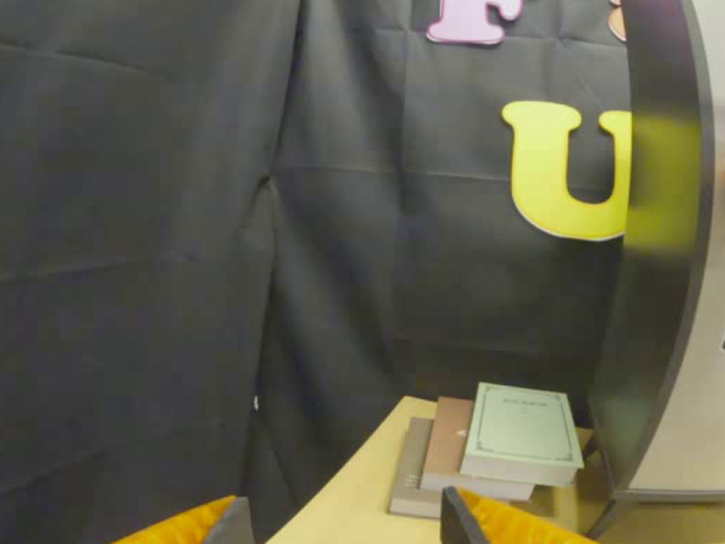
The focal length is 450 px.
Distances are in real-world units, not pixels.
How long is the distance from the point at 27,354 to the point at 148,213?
338 mm

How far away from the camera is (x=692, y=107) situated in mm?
357

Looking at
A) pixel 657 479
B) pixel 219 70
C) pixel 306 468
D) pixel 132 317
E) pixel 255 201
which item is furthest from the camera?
pixel 306 468

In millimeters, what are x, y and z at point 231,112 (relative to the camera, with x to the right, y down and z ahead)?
(-265, -373, 827)

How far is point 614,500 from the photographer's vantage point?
1.513 feet

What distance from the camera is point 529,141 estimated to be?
84.9 centimetres

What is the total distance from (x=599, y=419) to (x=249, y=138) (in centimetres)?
90.2

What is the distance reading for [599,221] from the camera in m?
0.804

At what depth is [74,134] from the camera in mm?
548

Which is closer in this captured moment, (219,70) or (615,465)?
(615,465)

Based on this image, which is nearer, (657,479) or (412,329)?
(657,479)

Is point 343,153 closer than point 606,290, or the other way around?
point 606,290

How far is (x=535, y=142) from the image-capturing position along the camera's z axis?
0.845m

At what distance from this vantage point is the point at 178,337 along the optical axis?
77.8 centimetres

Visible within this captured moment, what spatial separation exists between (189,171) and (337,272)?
0.403 m

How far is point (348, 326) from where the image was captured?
0.995 m

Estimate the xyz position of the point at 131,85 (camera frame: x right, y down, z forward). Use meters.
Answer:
(-0.387, -0.361, 0.617)

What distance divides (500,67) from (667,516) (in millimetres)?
1067

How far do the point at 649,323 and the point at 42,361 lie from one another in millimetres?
869

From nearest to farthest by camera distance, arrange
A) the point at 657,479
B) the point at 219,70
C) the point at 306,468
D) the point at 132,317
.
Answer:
the point at 657,479
the point at 132,317
the point at 219,70
the point at 306,468

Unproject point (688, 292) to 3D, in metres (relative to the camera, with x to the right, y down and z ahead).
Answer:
(0.341, 0.023, 0.373)

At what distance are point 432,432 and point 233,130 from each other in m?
0.771

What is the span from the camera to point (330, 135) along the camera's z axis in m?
0.947
